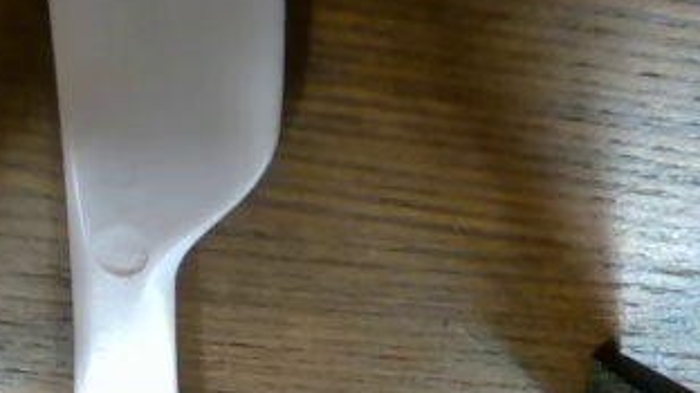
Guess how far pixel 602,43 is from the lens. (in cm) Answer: Approximately 7.6 centimeters.
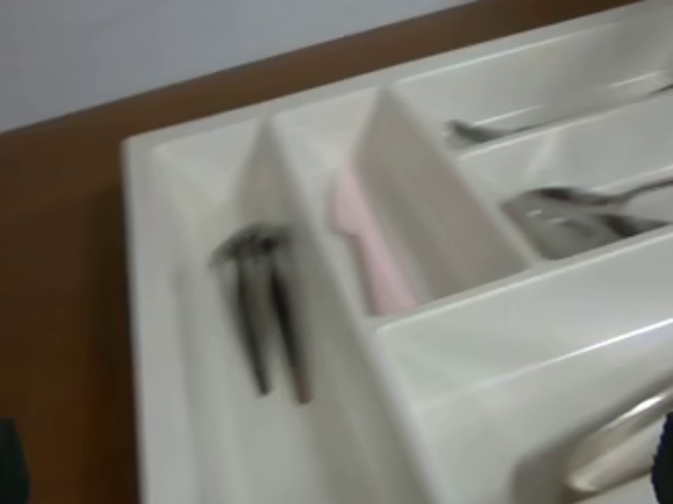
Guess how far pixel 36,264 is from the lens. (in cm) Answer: Approximately 42.7 centimeters.
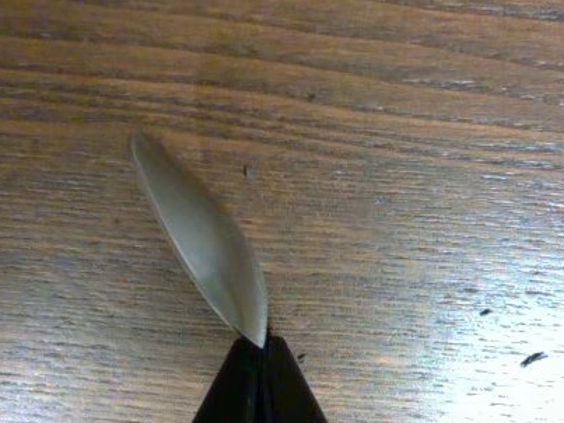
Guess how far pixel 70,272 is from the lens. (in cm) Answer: Approximately 9.1 centimeters.
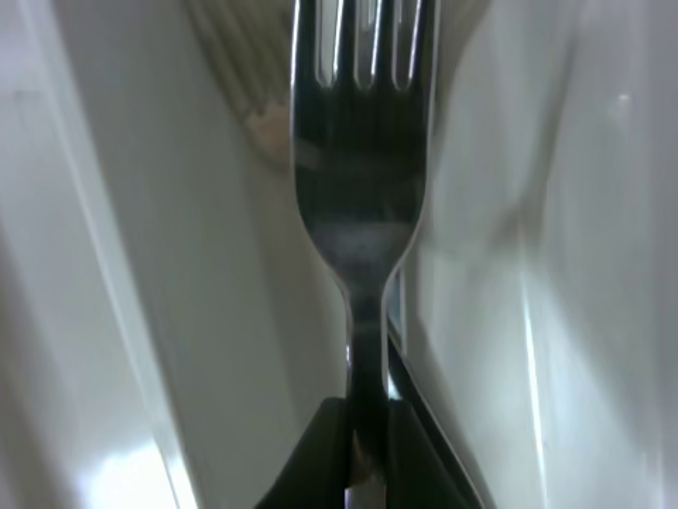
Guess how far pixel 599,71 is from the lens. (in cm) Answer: Approximately 11.2 centimeters.
